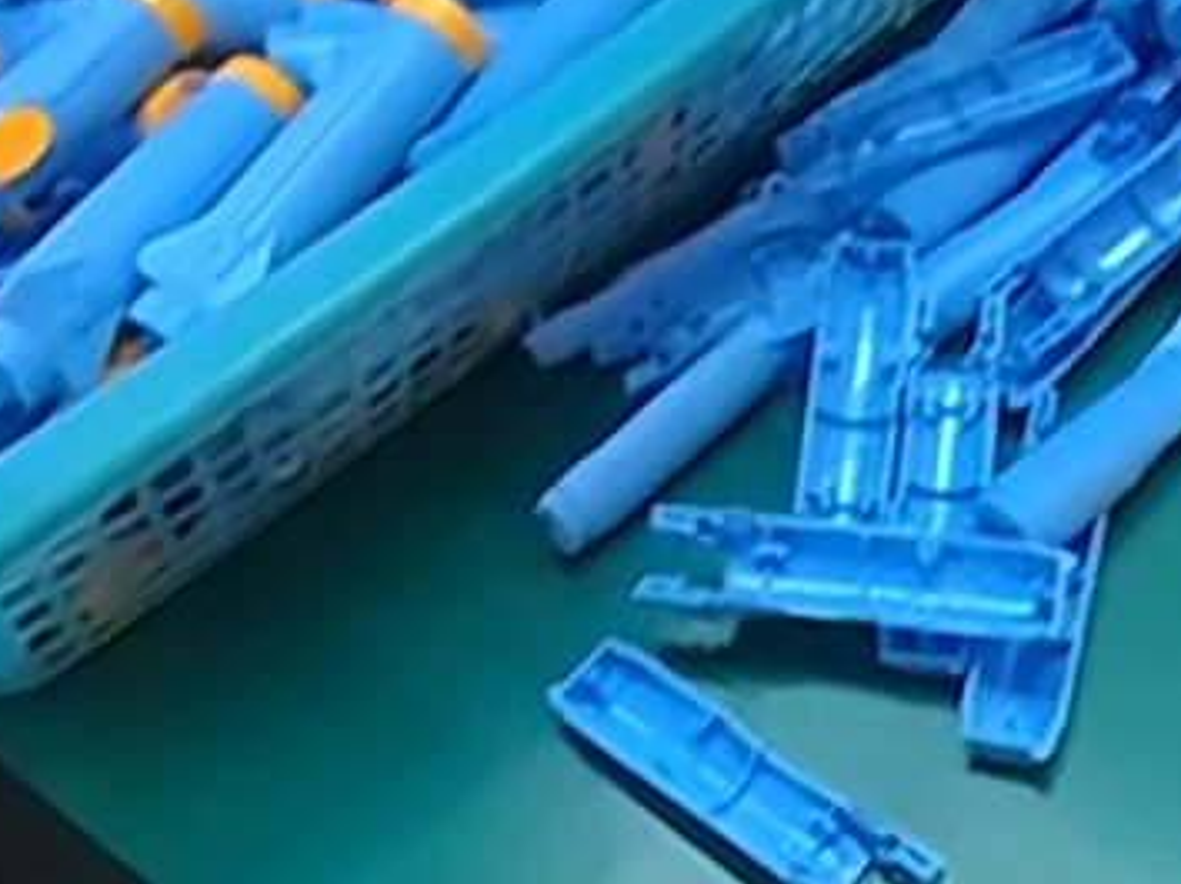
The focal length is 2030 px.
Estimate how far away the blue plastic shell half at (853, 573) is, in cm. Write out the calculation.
Opposite edges: (638, 581), (1065, 620)
Physical span ~ 8.1 cm
Span in the image = sqrt((1065 - 638)**2 + (620 - 581)**2) = 429 px
Depth = focal length * physical span / span in the image = 2030 * 8.1 / 429 = 38.3 cm
